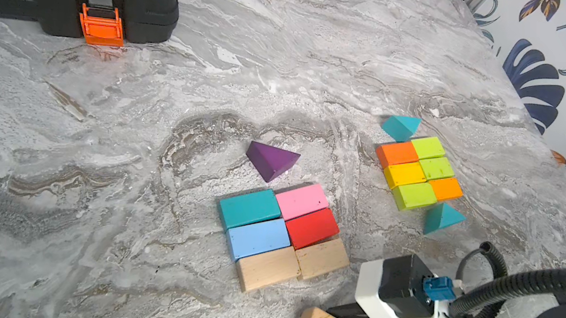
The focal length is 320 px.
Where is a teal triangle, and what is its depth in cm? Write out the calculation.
Location: (398, 126)
Edge pixels: (382, 127), (416, 130)
Span in the image = √((416 − 382)² + (130 − 127)²) = 34 px
Actual span ≈ 5.0 cm
Distance from the camera = focal length × actual span ÷ span in the image = 320 × 5.0 ÷ 34 = 47.1 cm
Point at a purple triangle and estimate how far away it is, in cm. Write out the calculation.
Location: (271, 159)
Edge pixels: (265, 181), (275, 147)
Span in the image = √((275 − 265)² + (181 − 147)²) = 35 px
Actual span ≈ 3.9 cm
Distance from the camera = focal length × actual span ÷ span in the image = 320 × 3.9 ÷ 35 = 35.7 cm
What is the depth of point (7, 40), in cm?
31.5
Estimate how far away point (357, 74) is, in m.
0.505
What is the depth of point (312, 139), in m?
0.418
